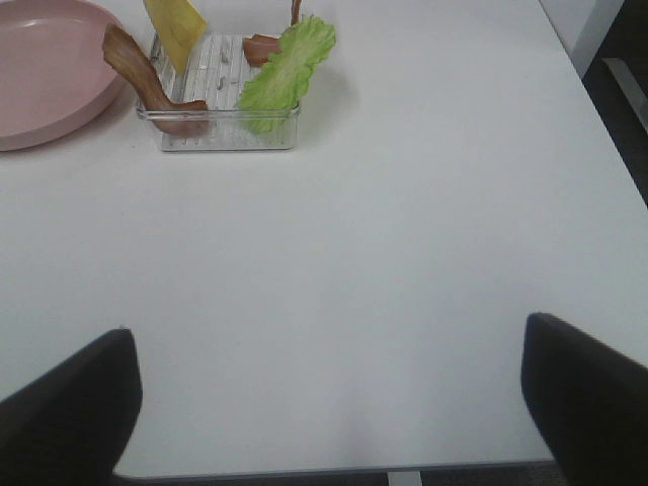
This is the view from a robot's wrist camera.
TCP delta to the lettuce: Left 0.6 cm; up 6.2 cm; forward 35.7 cm
